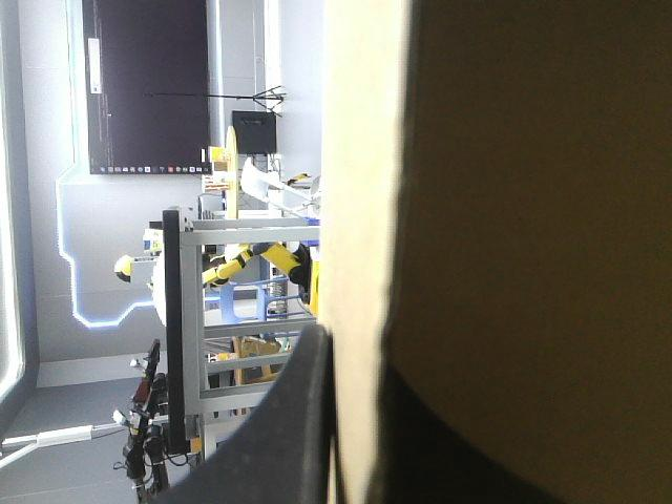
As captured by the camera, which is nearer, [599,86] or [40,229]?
[599,86]

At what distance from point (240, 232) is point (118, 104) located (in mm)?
4526

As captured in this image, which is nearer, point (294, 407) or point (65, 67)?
point (294, 407)

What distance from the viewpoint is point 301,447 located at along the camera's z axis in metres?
0.07

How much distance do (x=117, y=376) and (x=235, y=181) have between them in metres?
3.65

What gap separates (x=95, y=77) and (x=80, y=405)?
11.118ft

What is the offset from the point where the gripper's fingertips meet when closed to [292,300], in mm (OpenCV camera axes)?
(-389, 702, 4959)

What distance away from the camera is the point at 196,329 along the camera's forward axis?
1.81 m

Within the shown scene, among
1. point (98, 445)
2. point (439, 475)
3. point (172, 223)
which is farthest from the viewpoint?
point (98, 445)

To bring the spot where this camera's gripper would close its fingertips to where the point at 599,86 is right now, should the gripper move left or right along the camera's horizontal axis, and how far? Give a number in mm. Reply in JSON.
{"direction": "right", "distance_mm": 40}

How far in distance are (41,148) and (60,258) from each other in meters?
1.23

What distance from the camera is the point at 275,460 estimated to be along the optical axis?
67 millimetres

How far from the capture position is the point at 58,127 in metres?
5.66

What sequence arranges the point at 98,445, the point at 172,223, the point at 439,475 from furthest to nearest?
the point at 98,445 > the point at 172,223 > the point at 439,475

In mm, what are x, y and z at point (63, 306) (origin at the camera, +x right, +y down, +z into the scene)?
(-3070, 916, 5995)

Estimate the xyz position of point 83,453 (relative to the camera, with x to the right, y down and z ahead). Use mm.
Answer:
(-2027, 1856, 4283)

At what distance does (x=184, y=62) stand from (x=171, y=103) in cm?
46.9

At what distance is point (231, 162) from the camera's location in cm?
337.5

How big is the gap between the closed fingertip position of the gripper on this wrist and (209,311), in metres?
5.01

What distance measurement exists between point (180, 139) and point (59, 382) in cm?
296.3

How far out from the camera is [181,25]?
568.4cm

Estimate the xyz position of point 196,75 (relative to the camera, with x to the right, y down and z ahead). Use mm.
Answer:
(-1507, -1689, 5820)

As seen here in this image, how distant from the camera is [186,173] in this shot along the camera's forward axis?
6.04m

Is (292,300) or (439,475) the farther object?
(292,300)

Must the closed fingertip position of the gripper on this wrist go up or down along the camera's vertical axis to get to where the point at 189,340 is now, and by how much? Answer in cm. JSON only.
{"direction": "down", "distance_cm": 36.7}

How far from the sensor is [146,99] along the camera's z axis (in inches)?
225.61

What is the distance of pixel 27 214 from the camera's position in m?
5.71
